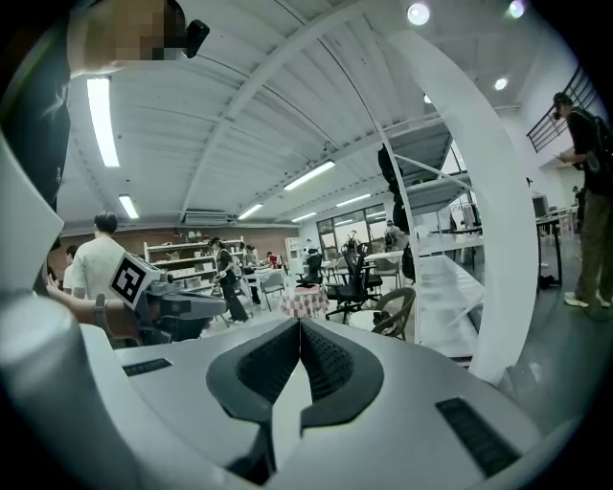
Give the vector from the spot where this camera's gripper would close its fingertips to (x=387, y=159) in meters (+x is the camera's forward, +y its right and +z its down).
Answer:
(0.776, 0.602, -0.668)

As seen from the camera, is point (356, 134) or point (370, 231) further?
point (370, 231)

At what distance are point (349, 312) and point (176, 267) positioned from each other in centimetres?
442.2

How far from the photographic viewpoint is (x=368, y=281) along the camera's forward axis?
7.243 ft

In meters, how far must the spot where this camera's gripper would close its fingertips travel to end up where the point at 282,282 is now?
3.12

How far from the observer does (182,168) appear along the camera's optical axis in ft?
6.31

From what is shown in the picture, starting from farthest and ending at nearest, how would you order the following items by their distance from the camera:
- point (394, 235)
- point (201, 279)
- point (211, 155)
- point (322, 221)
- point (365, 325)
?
1. point (322, 221)
2. point (394, 235)
3. point (201, 279)
4. point (211, 155)
5. point (365, 325)

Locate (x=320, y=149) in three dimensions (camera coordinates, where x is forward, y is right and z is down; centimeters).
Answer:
(237.4, 28.6, -172.6)

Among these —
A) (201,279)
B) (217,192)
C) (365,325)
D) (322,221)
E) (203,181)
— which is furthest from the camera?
(322,221)

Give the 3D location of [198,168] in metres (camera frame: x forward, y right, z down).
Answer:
(1.863, -1.674, -1.202)

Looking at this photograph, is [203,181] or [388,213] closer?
[203,181]

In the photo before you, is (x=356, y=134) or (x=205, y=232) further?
(x=205, y=232)

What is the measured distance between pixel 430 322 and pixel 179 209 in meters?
5.39

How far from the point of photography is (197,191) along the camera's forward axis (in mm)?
2722

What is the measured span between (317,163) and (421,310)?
290.0cm

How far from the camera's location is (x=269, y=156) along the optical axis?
230.2 cm

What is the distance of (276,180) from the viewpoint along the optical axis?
316.6 cm

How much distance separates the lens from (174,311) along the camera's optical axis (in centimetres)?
16.1

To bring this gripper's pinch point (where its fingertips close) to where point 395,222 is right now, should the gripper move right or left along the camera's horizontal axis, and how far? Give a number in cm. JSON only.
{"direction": "right", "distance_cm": 64.3}

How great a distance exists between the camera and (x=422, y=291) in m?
1.03

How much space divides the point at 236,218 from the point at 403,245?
5.36 metres

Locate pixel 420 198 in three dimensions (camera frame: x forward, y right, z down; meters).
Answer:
(1.109, 1.062, -0.426)

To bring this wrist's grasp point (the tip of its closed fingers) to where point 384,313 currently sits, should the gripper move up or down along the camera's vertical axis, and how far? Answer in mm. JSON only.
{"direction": "down", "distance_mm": 596}

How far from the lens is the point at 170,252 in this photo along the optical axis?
320.3 cm

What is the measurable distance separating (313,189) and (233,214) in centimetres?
264.6

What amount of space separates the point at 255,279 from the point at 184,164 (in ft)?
8.57

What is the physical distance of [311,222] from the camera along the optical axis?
17.040 ft
